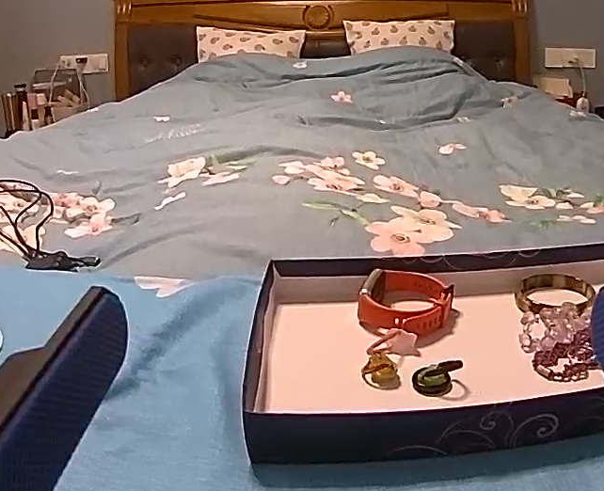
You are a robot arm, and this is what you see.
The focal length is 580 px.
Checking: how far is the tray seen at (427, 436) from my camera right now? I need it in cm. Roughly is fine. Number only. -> 26
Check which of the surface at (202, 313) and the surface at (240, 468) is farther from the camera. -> surface at (202, 313)
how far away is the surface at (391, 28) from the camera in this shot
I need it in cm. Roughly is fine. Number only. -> 208
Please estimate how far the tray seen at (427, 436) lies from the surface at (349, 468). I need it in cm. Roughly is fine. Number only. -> 4
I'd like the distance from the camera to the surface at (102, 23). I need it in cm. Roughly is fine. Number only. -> 238
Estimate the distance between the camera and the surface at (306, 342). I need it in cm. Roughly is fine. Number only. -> 37
